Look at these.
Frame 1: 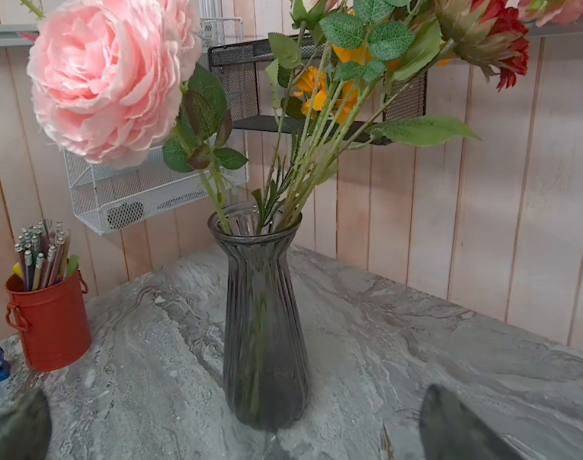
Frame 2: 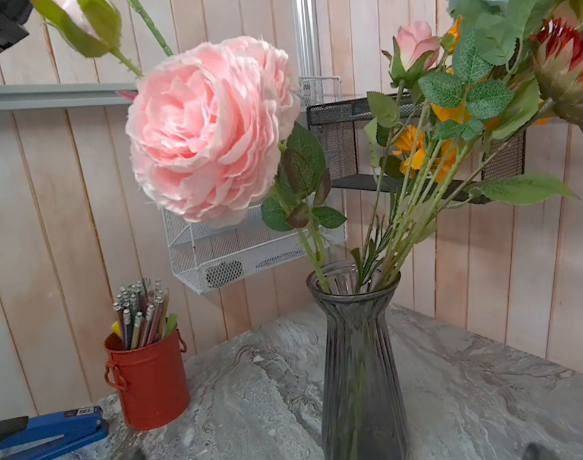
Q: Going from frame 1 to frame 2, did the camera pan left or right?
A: left
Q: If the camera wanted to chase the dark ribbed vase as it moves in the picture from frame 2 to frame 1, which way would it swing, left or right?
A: left
